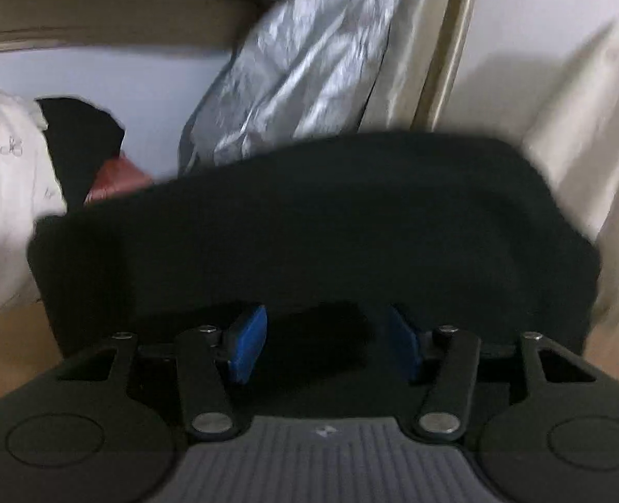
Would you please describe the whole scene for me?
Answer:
A large piece of black fabric fills the middle of the view, just beyond a dark gripper with blue parts on its fingers. Behind it are a crinkled silver material and some pale fabric. At the left there are also white, black and red items.
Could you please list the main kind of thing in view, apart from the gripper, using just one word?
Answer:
Fabric
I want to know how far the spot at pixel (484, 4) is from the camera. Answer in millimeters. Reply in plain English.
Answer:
Close to 879 mm.
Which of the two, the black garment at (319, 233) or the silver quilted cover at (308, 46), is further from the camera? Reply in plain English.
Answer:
the silver quilted cover
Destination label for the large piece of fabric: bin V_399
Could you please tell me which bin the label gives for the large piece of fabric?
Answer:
Bin V_399
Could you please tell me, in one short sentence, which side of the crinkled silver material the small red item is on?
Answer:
The small red item is to the left of the crinkled silver material.
